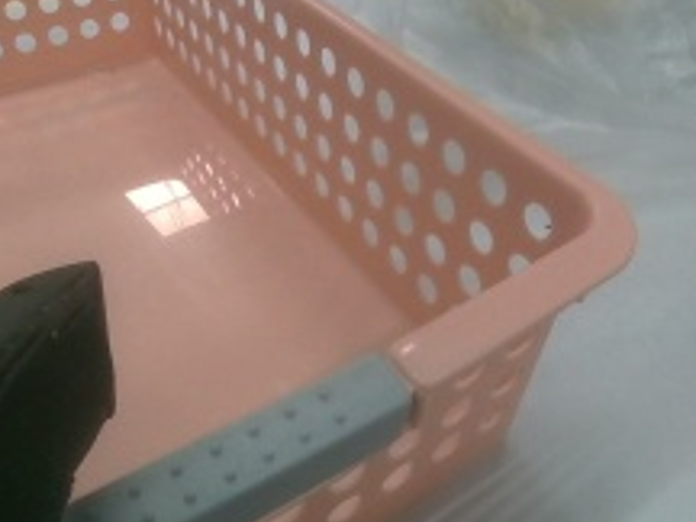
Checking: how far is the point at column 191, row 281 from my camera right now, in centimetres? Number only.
24
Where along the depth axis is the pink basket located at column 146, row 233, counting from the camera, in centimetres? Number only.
26
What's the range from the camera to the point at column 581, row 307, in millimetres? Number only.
239
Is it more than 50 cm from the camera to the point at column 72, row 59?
no
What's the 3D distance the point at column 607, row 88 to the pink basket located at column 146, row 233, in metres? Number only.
0.23
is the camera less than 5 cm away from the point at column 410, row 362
no
